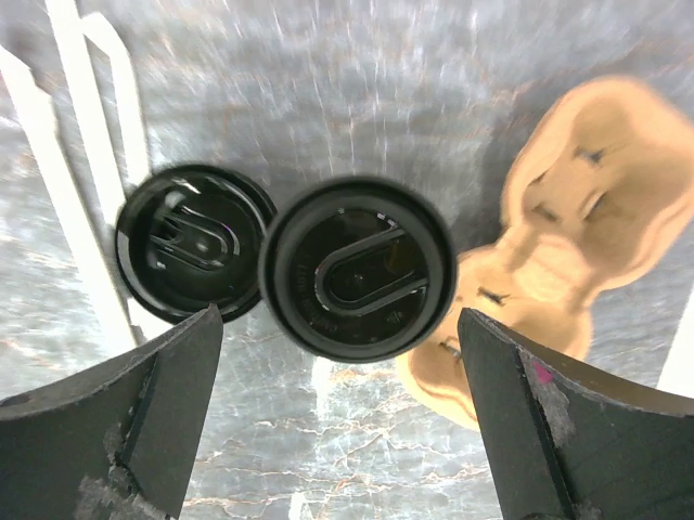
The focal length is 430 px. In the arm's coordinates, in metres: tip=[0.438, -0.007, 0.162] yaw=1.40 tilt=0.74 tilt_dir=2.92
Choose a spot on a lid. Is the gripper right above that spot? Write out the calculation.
Lid: at (358, 273)
Where the gripper would land: (336, 299)
Offset right in the picture ≈ 0.009 m
Offset up in the picture ≈ 0.012 m
Picture right, in the arm's axes = (cos(yaw), sin(yaw)) = (cos(1.40), sin(1.40)) = (0.170, 0.985)
Picture up, in the arm's axes = (-sin(yaw), cos(yaw)) = (-0.985, 0.170)
Move = offset right × picture right + offset up × picture up = 0.009 × (0.170, 0.985) + 0.012 × (-0.985, 0.170) = (-0.010, 0.011) m
New position = tip + move = (0.438, -0.007) + (-0.010, 0.011) = (0.428, 0.004) m
Length of the move = √((-0.010)² + 0.011²) = 0.015 m
Lined up (within 0.02 m)? 0.015 < 0.02, so yes
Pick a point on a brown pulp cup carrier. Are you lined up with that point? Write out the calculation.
Brown pulp cup carrier: at (599, 194)
Where the gripper would land: (336, 299)
Offset right in the picture ≈ 0.175 m
Offset up in the picture ≈ 0.049 m
Picture right, in the arm's axes = (cos(yaw), sin(yaw)) = (cos(1.40), sin(1.40)) = (0.170, 0.985)
Picture up, in the arm's axes = (-sin(yaw), cos(yaw)) = (-0.985, 0.170)
Move = offset right × picture right + offset up × picture up = 0.175 × (0.170, 0.985) + 0.049 × (-0.985, 0.170) = (-0.019, 0.181) m
New position = tip + move = (0.438, -0.007) + (-0.019, 0.181) = (0.419, 0.174) m
Length of the move = √((-0.019)² + 0.181²) = 0.182 m
Lined up (within 0.02 m)? 0.182 ≥ 0.02, so no
